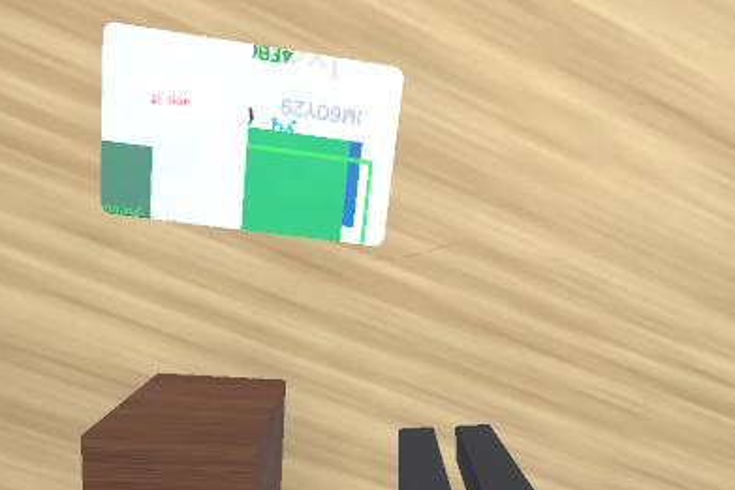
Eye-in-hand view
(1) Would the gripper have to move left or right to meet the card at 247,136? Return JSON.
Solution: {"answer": "left"}
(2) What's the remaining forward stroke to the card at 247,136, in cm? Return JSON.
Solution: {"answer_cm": 2.6}
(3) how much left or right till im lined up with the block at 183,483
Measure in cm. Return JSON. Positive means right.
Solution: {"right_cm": -6.7}
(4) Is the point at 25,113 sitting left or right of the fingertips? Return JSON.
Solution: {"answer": "left"}
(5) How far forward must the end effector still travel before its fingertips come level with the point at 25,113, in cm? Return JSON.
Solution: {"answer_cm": 2.6}
